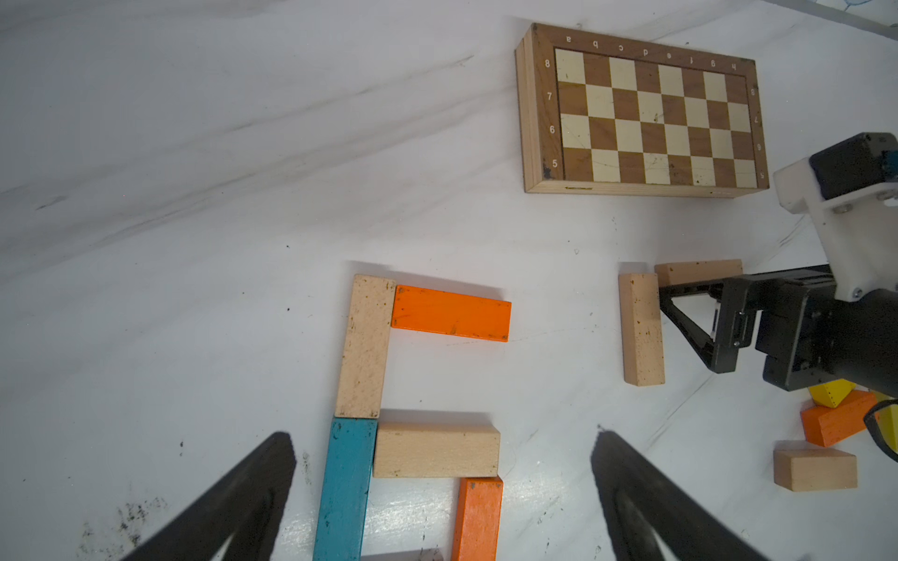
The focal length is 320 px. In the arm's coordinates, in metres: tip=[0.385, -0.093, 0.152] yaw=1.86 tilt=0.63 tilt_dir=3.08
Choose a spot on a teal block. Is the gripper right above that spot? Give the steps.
Teal block: pixel (353, 433)
Going straight down, the gripper lands at: (399, 369)
Offset right in the picture ≈ -0.030 m
Offset up in the picture ≈ -0.035 m
Picture right, in the arm's axes = (cos(yaw), sin(yaw)) = (cos(1.86), sin(1.86)) = (-0.285, 0.958)
Picture up, in the arm's axes = (-sin(yaw), cos(yaw)) = (-0.958, -0.285)
Move = offset right · picture right + offset up · picture up = -0.030 · (-0.285, 0.958) + (-0.035) · (-0.958, -0.285) = (0.042, -0.019) m
Goal = tip + move = (0.385, -0.093) + (0.042, -0.019) = (0.427, -0.112) m
Distance to move = √(0.042² + (-0.019)²) = 0.046 m
Lined up (within 0.02 m)? 0.046 ≥ 0.02, so no
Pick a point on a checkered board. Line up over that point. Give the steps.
Checkered board: pixel (640, 118)
Going straight down, the gripper lands at: (399, 369)
Offset right in the picture ≈ 0.199 m
Offset up in the picture ≈ 0.190 m
Picture right, in the arm's axes = (cos(yaw), sin(yaw)) = (cos(1.86), sin(1.86)) = (-0.285, 0.958)
Picture up, in the arm's axes = (-sin(yaw), cos(yaw)) = (-0.958, -0.285)
Move = offset right · picture right + offset up · picture up = 0.199 · (-0.285, 0.958) + 0.190 · (-0.958, -0.285) = (-0.239, 0.136) m
Goal = tip + move = (0.385, -0.093) + (-0.239, 0.136) = (0.146, 0.043) m
Distance to move = √((-0.239)² + 0.136²) = 0.275 m
Lined up to begin with (within 0.02 m)? 0.275 ≥ 0.02, so no
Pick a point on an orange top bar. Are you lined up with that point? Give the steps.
Orange top bar: pixel (428, 310)
Going straight down, the gripper lands at: (399, 369)
Offset right in the picture ≈ 0.019 m
Offset up in the picture ≈ 0.040 m
Picture right, in the arm's axes = (cos(yaw), sin(yaw)) = (cos(1.86), sin(1.86)) = (-0.285, 0.958)
Picture up, in the arm's axes = (-sin(yaw), cos(yaw)) = (-0.958, -0.285)
Move = offset right · picture right + offset up · picture up = 0.019 · (-0.285, 0.958) + 0.040 · (-0.958, -0.285) = (-0.044, 0.007) m
Goal = tip + move = (0.385, -0.093) + (-0.044, 0.007) = (0.341, -0.086) m
Distance to move = √((-0.044)² + 0.007²) = 0.045 m
Lined up (within 0.02 m)? 0.045 ≥ 0.02, so no
